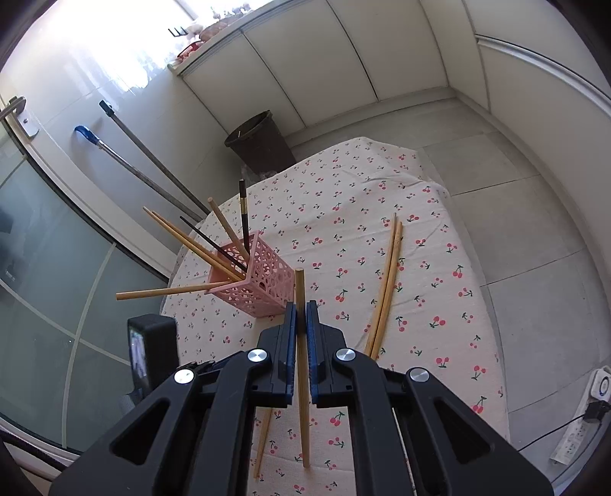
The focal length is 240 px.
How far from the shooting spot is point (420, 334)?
218 mm

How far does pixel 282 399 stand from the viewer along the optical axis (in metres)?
0.07

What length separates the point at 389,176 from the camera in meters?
0.36

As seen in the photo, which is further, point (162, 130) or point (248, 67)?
point (248, 67)

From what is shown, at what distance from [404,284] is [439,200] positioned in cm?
15.0

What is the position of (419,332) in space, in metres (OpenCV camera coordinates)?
(0.126, 0.086, 0.221)

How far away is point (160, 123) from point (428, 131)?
3.647 ft

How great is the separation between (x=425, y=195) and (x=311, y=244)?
0.644ft

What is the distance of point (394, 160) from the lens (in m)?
0.43

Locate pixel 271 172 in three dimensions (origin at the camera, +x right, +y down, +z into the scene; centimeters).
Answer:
(-13.6, -35.9, 101.2)

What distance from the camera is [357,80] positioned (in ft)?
2.85

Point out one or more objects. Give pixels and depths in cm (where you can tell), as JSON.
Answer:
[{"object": "power strip", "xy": [576, 431]}, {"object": "dark bin", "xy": [262, 142], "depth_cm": 92.0}, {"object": "wooden chopstick", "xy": [301, 366]}, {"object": "basket", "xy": [256, 282], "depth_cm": 26.1}]

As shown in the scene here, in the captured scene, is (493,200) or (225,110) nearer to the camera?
(493,200)

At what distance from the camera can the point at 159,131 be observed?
731 mm

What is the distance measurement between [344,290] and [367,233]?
0.09 metres

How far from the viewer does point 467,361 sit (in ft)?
0.57

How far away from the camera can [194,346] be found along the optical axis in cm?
37.1

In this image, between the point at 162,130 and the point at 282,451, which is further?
the point at 162,130
